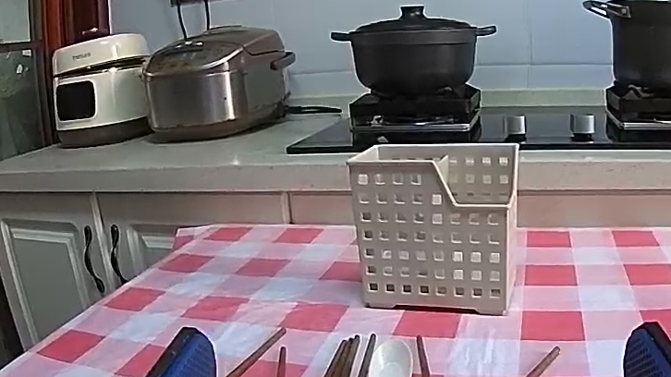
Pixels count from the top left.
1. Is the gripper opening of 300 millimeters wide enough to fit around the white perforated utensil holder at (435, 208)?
Yes
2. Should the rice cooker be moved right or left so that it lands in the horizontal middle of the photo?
Right
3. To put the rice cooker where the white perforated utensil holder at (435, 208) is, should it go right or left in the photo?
Right
